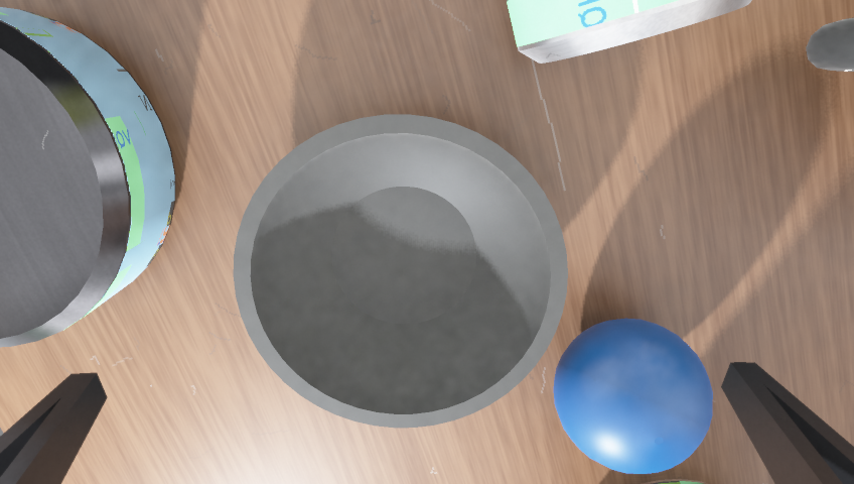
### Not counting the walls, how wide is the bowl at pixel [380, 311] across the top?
about 0.079 m

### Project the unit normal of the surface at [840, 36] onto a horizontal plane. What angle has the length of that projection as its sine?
about 89 deg

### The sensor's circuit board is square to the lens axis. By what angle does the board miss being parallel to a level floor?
about 17 deg

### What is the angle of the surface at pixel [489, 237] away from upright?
about 53 deg

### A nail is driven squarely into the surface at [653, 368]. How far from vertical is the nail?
about 50 deg

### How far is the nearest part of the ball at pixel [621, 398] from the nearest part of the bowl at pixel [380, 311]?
about 0.008 m

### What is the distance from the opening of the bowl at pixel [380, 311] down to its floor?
about 0.022 m

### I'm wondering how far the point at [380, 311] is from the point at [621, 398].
about 0.074 m

